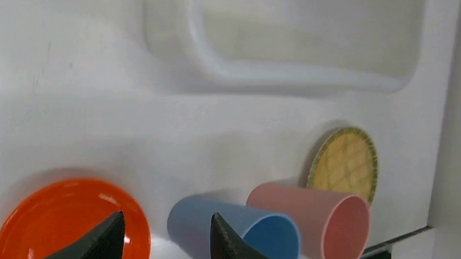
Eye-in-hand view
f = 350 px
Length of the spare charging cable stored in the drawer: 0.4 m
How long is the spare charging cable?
0.4 m
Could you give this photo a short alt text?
Colourful cups and dishes lie on a pale surface near a whitish bin, with dark gripper tips at the bottom edge.
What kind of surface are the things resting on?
A plain, pale surface
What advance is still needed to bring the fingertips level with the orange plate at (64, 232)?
3.4 inches
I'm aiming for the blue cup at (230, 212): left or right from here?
right
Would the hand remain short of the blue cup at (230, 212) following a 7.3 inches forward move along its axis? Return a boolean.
false
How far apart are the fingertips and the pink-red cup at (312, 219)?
10.1 inches
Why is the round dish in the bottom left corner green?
It isn't green; it's orange.
